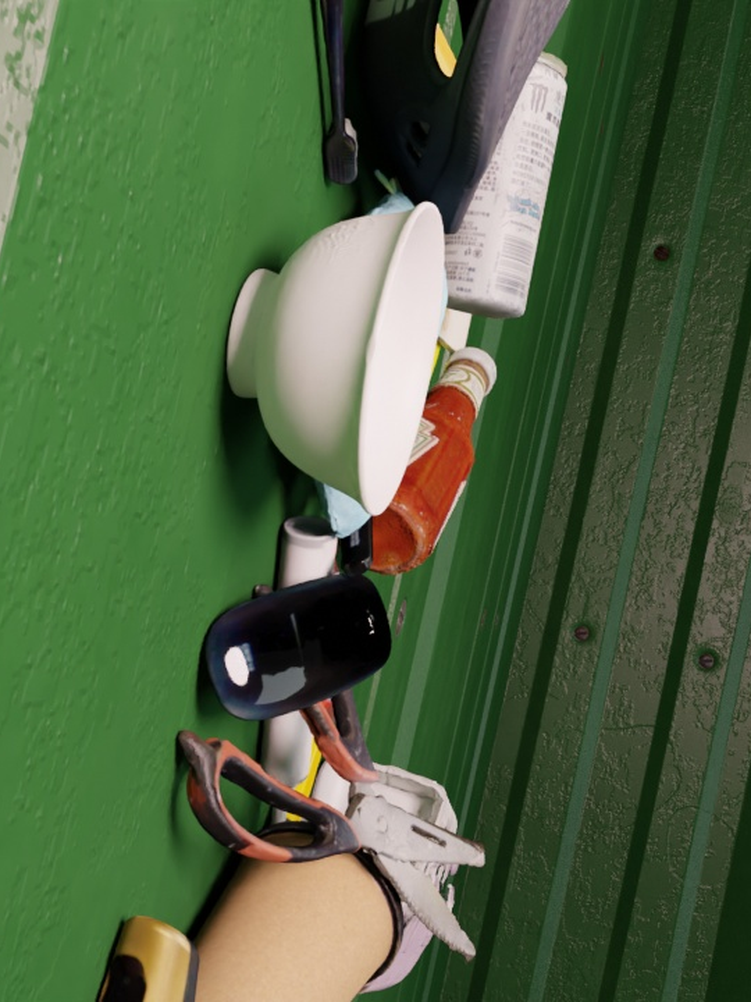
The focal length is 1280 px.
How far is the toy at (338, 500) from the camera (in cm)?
60.6
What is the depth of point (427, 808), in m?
0.826
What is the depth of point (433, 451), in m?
0.740
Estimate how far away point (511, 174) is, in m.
0.711
